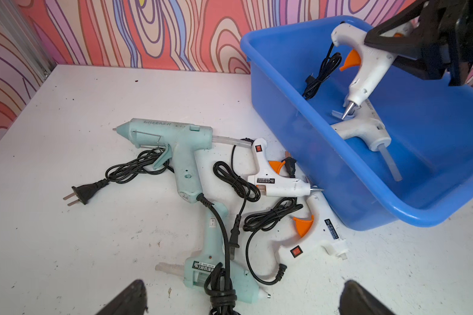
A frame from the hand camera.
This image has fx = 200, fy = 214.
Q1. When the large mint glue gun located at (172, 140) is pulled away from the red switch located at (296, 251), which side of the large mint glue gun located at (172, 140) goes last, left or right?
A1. right

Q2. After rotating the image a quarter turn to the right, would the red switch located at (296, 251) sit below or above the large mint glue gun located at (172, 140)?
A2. below

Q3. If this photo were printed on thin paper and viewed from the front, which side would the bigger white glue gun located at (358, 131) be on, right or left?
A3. right

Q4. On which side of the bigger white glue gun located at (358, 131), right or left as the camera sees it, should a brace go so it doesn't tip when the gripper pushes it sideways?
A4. right

